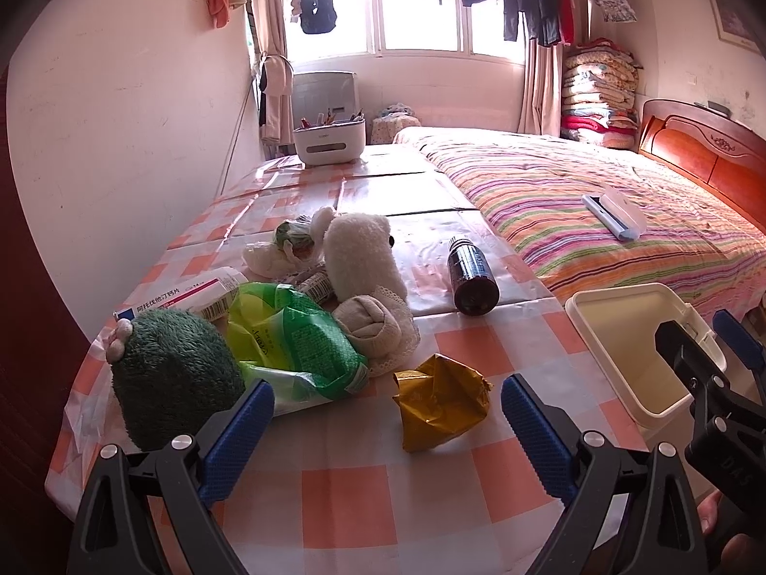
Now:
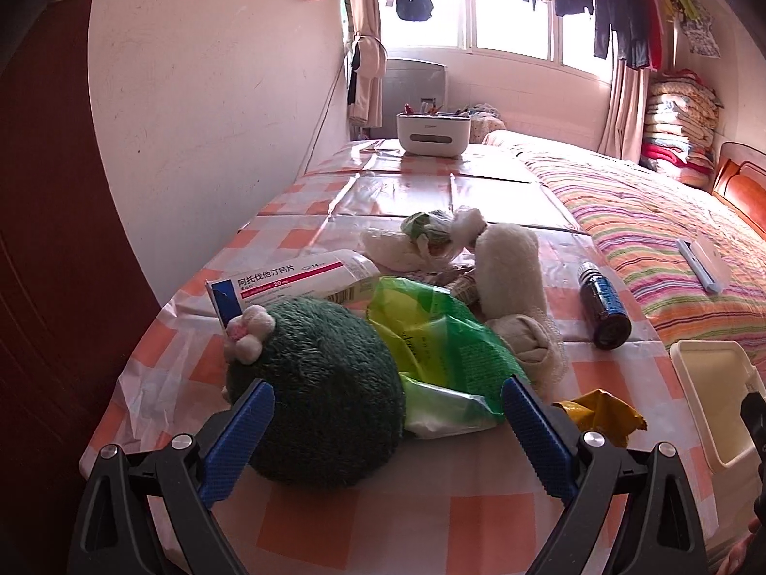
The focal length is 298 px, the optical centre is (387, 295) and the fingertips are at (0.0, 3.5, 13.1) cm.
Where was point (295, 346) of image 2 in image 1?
[142, 343]
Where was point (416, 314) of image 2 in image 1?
[263, 311]
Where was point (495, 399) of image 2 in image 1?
[325, 375]
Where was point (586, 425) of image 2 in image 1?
[424, 391]
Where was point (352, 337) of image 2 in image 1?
[184, 332]
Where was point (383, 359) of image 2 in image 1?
[211, 348]
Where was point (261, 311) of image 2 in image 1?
[125, 321]
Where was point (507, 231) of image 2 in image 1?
[347, 221]
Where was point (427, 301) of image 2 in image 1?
[270, 298]
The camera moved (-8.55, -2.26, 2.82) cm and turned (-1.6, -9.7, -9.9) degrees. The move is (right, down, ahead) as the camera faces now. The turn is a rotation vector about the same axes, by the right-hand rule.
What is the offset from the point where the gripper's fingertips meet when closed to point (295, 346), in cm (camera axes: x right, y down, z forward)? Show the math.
In image 1: (142, 343)
Lens distortion: too large to triangulate
Estimated depth ~ 13.1 cm
Right of the camera ~ -4.2 cm
Down from the camera ~ 2.3 cm
From the fingertips = (right, down, depth) - fingertips = (-4.2, 2.3, 13.1) - (0.0, 3.5, 13.1) = (-4.2, -1.2, 0.0) cm
Between the fingers? maybe
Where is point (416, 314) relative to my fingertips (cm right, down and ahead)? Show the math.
In image 1: (263, 311)
Lens distortion: too large to triangulate
Estimated depth ~ 22.1 cm
Right of the camera = (x - centre x) * depth / focal length = (416 - 387) * 22.1 / 298 = 2.2 cm
Down from the camera = (y - centre y) * depth / focal length = (314 - 295) * 22.1 / 298 = 1.4 cm
From the fingertips = (right, down, depth) - fingertips = (2.2, 1.4, 22.1) - (0.0, 3.5, 13.1) = (2.2, -2.1, 9.0) cm
Between the fingers? no
